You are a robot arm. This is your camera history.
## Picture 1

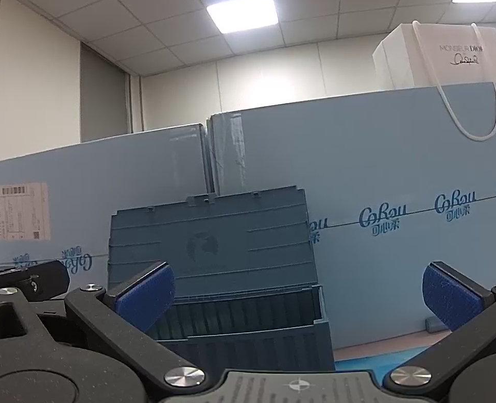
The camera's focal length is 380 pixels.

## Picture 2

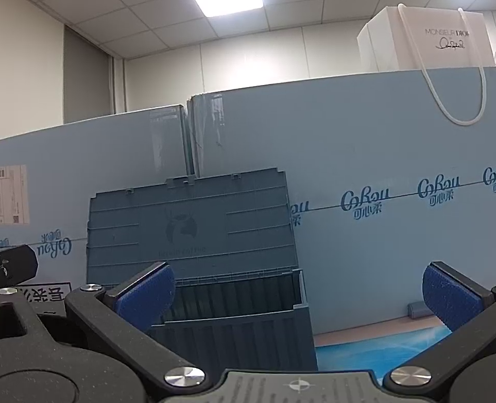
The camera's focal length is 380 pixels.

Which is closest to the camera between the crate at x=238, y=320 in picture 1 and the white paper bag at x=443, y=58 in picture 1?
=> The crate.
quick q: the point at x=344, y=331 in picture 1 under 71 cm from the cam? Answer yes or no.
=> Yes.
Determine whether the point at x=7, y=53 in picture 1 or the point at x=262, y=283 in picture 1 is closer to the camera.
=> The point at x=262, y=283 in picture 1.
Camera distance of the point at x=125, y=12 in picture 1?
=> Roughly 290.9 cm.
